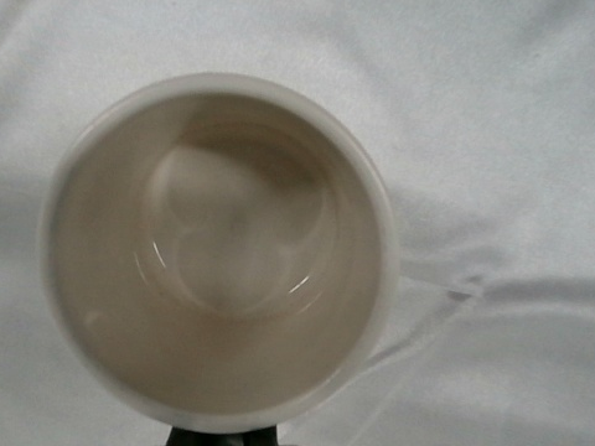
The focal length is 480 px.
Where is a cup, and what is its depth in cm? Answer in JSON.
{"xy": [220, 240], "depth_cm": 19.9}
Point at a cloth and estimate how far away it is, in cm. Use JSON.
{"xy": [489, 74], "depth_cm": 21.0}
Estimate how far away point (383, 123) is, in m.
0.22
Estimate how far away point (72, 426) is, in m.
0.25
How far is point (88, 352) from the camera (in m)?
0.14
